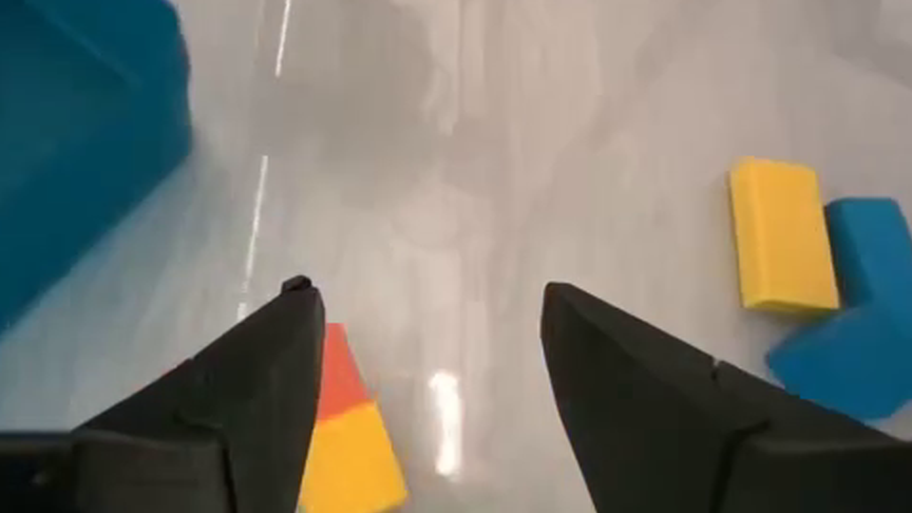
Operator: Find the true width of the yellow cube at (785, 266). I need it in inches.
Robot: My estimate is 1.3in.
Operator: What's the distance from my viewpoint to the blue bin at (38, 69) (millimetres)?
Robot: It's roughly 261mm from the lens.
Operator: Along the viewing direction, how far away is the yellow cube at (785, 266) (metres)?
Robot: About 0.230m from the camera.
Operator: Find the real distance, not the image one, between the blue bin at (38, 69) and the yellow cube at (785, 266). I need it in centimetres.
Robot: They're about 31.1cm apart.
